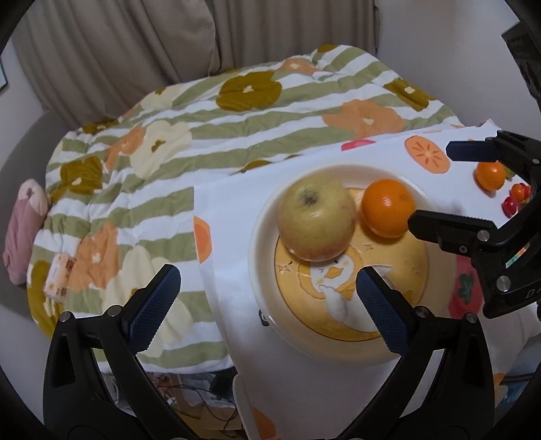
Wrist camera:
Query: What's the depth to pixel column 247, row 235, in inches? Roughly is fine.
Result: Approx. 9 in.
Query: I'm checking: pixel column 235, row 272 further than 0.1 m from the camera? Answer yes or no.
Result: Yes.
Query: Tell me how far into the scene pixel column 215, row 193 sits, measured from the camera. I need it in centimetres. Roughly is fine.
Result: Approx. 26 cm.
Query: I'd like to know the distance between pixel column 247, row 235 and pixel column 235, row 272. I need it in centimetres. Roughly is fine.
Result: Approx. 4 cm.
